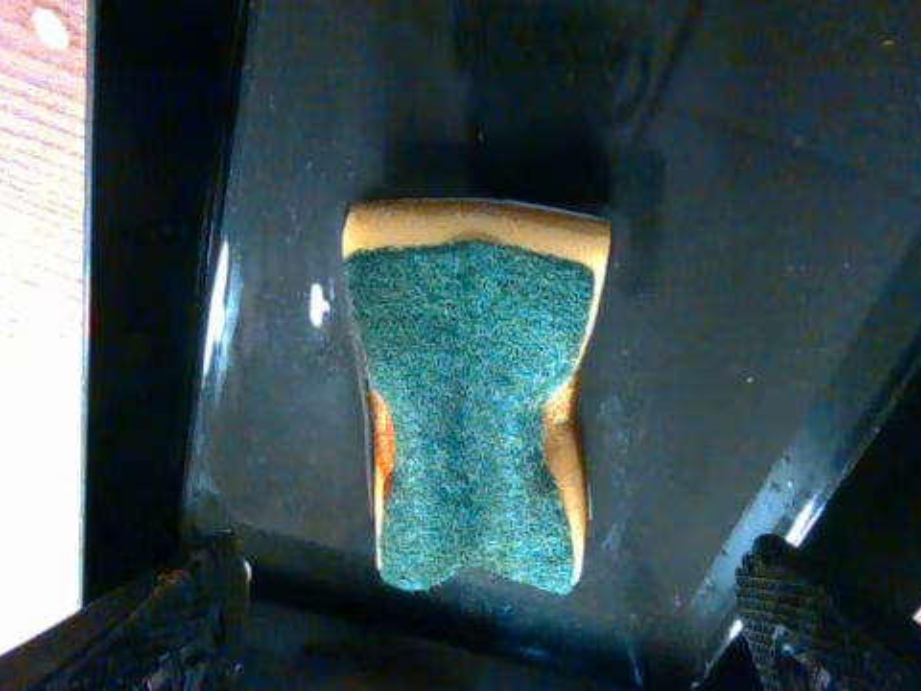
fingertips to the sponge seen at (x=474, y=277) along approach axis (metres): 0.04
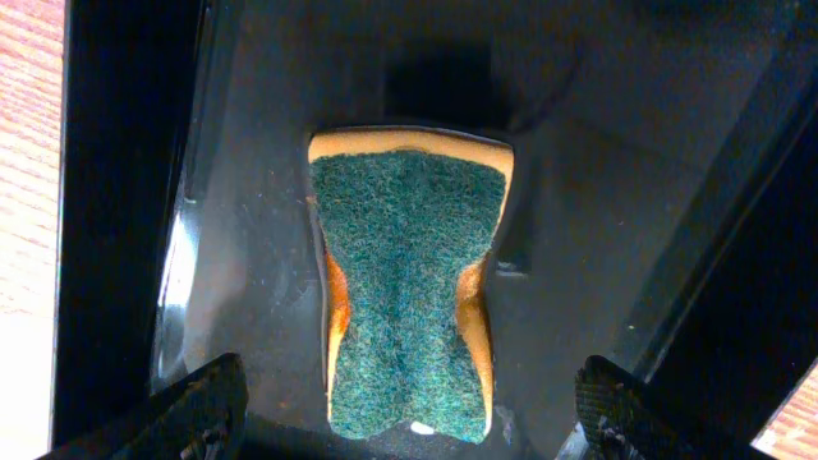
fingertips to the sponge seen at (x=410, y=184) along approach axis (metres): 0.03
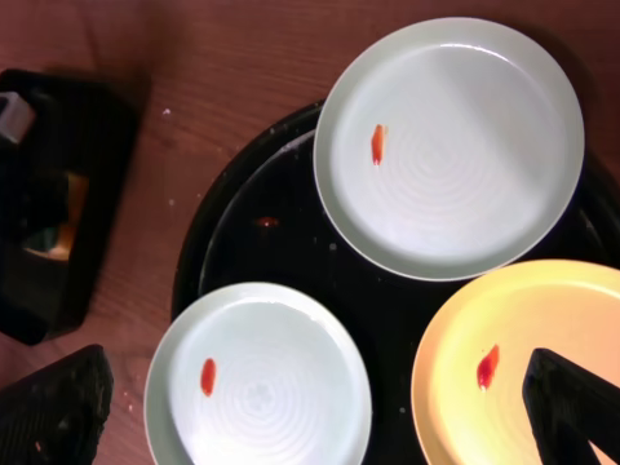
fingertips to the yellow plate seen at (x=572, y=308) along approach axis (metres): 0.16
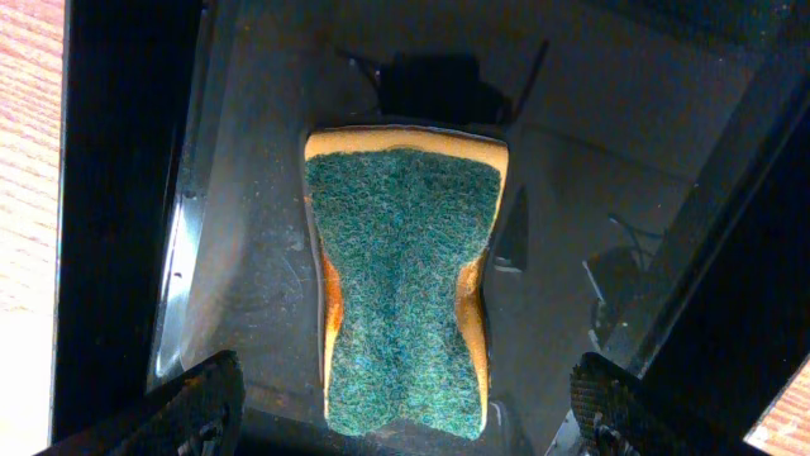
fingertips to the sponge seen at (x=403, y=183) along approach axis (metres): 0.03
